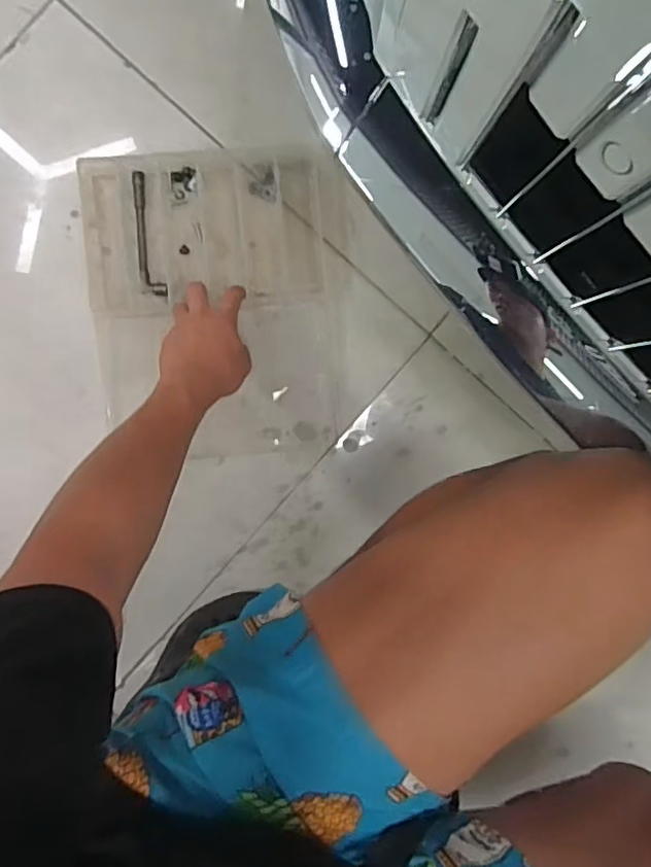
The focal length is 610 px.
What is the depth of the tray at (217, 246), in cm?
72.7
